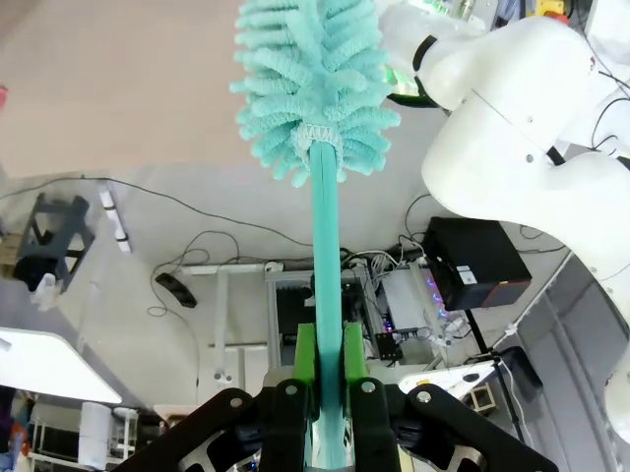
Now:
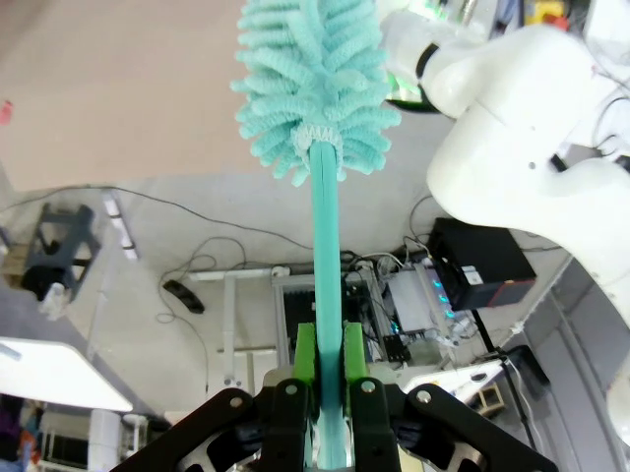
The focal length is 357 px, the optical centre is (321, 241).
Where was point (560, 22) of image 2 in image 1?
[561, 18]
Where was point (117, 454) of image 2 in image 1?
[107, 447]
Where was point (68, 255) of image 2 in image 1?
[61, 246]
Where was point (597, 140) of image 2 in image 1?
[595, 140]
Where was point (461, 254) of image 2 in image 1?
[456, 253]
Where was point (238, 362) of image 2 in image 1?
[229, 357]
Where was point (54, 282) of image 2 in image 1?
[46, 273]
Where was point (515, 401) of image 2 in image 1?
[507, 402]
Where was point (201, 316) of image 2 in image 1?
[193, 310]
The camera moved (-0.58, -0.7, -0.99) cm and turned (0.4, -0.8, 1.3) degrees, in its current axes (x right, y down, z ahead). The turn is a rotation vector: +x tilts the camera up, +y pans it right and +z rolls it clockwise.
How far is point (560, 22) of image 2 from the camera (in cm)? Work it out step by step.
Match in image 1: (561, 18)
Lens distortion: too large to triangulate
Depth ~ 46.5 cm
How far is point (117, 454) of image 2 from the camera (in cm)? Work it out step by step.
Match in image 1: (107, 447)
Lens distortion: too large to triangulate
Depth ~ 345.4 cm
